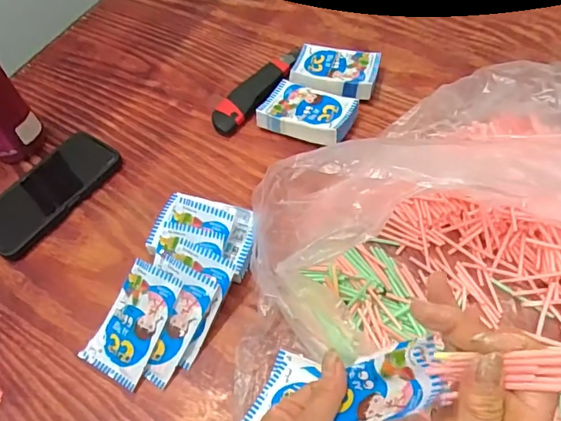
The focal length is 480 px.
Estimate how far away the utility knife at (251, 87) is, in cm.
63.0
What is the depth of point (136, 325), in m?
0.445
